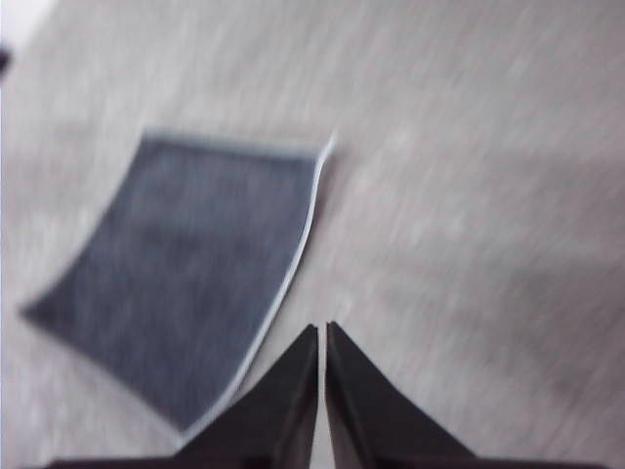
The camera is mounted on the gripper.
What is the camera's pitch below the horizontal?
52°.

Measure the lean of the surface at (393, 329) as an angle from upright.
90°.

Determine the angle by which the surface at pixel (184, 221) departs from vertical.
89°.

